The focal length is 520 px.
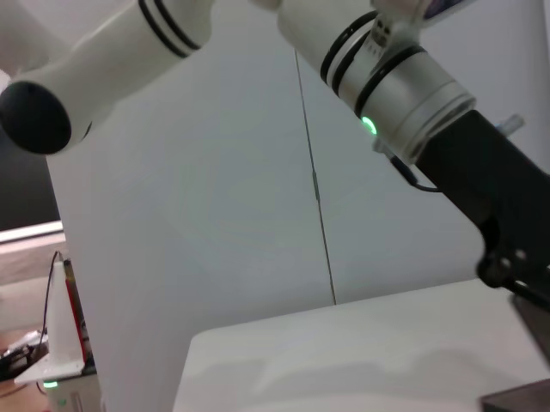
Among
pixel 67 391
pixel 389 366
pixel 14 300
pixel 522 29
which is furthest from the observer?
pixel 14 300

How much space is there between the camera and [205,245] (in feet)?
2.502

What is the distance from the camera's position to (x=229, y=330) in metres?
0.717

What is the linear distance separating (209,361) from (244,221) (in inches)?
8.48

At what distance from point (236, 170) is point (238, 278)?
16.1cm

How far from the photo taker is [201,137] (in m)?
0.741

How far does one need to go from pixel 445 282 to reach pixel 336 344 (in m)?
0.252

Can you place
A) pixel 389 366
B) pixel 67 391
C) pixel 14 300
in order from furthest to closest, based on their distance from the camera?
pixel 14 300
pixel 67 391
pixel 389 366

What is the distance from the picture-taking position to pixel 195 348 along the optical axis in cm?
67.3

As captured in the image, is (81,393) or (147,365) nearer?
(147,365)

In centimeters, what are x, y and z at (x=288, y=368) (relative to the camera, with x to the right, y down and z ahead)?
(0.8, 17.7, 57.2)

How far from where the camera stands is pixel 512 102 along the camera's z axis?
29.40 inches

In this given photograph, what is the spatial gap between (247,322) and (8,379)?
2.014 m

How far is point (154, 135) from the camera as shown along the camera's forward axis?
73.9 cm

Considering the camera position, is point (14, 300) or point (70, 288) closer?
point (70, 288)

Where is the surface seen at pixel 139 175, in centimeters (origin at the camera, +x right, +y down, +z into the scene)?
(-20.2, -4.6, 74.6)

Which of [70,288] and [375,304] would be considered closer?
[375,304]

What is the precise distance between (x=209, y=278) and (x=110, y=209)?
17.3 centimetres

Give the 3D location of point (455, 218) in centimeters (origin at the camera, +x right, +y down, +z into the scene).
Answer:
(25.7, 1.6, 77.1)

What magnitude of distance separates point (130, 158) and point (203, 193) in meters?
0.114

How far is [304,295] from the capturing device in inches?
30.63

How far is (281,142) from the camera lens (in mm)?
744

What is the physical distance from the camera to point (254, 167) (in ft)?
2.455
